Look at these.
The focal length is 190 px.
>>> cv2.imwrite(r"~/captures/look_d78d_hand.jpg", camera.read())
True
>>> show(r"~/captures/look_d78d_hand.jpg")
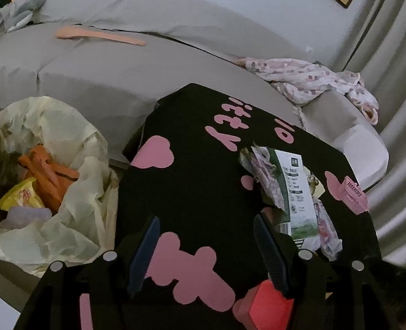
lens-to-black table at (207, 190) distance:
25 cm
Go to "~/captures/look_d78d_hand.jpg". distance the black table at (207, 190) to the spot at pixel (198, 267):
10 cm
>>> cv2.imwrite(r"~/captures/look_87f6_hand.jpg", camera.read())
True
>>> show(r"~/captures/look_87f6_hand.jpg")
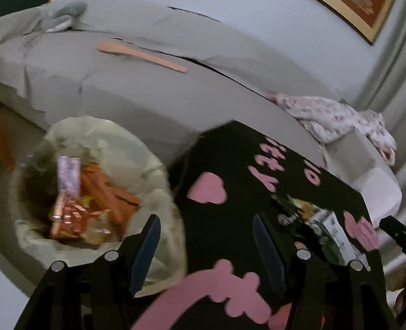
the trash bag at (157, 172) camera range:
27 cm
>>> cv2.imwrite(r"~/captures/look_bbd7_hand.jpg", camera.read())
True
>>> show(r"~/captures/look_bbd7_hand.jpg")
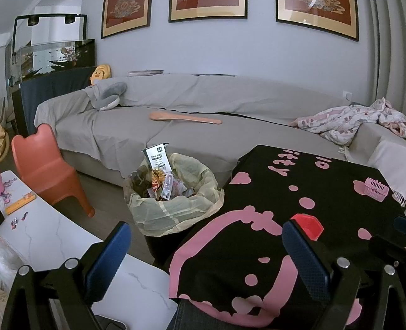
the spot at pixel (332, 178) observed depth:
50 cm
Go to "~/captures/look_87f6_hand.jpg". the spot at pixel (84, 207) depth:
23 cm
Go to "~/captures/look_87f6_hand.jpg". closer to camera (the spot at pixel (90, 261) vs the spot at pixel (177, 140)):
the spot at pixel (90, 261)
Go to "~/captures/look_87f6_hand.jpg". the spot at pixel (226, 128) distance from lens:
50 cm
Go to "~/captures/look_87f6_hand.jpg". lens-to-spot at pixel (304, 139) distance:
77 cm
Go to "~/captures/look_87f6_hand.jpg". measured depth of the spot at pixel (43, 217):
20 cm
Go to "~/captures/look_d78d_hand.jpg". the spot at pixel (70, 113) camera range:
22 cm
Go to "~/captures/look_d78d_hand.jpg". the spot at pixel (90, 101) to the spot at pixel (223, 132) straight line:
41 cm
